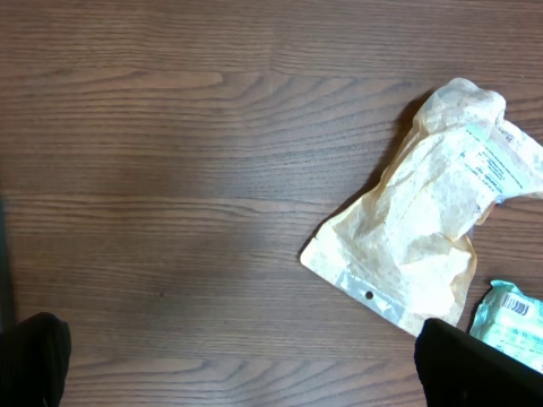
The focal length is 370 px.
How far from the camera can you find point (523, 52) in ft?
1.28

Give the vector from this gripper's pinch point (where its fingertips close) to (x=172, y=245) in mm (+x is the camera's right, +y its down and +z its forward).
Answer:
(-88, 8, 260)

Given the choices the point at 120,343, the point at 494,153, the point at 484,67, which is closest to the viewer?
the point at 494,153

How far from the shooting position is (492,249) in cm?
39.2

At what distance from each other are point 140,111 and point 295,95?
152 millimetres

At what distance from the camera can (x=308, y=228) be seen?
370 mm

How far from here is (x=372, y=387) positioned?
1.253ft

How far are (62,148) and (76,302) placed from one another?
15.2 cm

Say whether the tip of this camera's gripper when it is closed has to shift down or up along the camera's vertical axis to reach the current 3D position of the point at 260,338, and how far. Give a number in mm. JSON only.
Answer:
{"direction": "down", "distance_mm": 101}

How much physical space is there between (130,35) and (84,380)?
344mm

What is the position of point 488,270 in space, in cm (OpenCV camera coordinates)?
(21.9, 6.8, 39.2)

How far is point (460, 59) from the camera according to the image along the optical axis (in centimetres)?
38.3

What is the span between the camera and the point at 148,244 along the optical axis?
0.35 m

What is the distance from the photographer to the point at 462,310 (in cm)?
35.6

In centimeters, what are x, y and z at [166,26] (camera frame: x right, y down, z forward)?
(-10.2, -17.3, 34.9)

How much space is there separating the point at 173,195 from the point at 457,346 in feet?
1.00

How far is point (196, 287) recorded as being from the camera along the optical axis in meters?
0.36

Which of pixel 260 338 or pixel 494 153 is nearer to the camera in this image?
pixel 494 153

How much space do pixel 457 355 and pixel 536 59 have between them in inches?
16.59

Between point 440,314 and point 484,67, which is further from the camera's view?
point 484,67

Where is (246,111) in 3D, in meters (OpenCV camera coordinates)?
(-0.026, -0.090, 0.360)

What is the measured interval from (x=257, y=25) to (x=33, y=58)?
8.69 inches

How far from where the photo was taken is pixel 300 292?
37.0 cm

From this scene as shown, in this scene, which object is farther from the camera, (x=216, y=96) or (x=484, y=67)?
(x=484, y=67)

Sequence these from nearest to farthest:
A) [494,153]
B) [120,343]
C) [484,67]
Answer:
[494,153] < [120,343] < [484,67]

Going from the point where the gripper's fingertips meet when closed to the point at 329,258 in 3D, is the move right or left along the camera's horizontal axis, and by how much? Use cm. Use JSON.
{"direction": "right", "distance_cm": 6.5}

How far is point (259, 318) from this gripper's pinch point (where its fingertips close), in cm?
28.3
